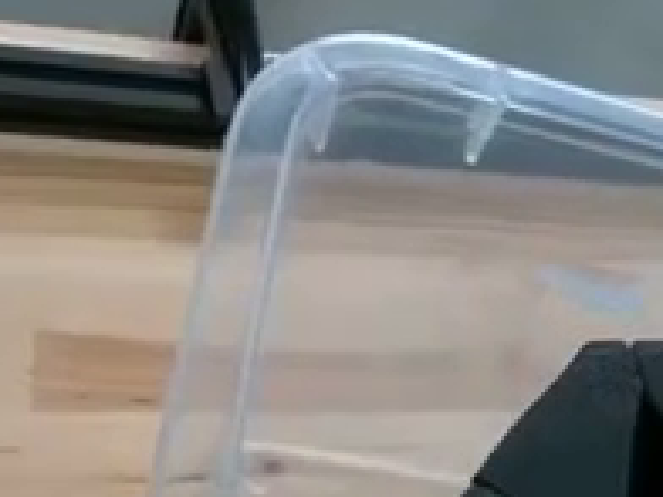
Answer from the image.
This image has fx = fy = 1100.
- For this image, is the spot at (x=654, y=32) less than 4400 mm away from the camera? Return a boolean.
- true
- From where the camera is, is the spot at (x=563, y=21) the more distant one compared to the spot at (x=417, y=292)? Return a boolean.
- true
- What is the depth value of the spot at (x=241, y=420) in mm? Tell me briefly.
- Depth: 337 mm.
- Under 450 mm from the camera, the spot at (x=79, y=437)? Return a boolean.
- true
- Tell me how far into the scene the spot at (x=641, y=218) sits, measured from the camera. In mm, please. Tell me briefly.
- Estimated at 414 mm.
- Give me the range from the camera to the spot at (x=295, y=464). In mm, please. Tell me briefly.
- Its depth is about 334 mm.
